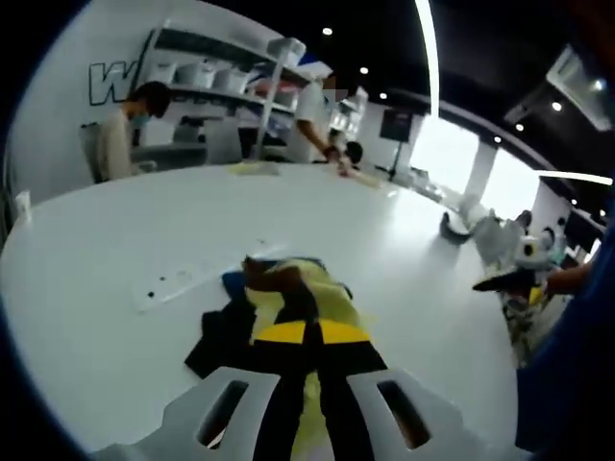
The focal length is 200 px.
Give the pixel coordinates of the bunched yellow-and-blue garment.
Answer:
(312, 288)

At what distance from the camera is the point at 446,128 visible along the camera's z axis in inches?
161.91

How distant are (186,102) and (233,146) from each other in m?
1.142

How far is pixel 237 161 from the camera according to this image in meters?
1.601

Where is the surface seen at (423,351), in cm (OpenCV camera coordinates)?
(16.3, 17.9, 23.0)

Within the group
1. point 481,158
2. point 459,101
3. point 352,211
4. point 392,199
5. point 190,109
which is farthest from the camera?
point 481,158

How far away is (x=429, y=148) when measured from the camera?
4.543 m

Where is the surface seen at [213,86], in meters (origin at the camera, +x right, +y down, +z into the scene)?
(-1.035, -1.512, 1.573)

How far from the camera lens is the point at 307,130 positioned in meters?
1.304

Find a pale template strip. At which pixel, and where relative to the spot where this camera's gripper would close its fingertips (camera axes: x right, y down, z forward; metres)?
[187, 281], offset (-0.175, 0.022, 0.123)

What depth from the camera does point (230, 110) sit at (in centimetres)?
226.9

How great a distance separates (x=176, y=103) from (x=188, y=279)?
246.5cm

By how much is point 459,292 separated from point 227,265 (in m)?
0.518

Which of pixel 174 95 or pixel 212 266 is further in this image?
pixel 174 95

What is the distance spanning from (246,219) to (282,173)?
0.582m

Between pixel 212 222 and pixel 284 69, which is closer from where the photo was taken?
pixel 212 222

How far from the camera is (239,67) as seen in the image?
77.86 inches

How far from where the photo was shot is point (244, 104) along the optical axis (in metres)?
2.294

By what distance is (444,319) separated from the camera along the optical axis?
301mm
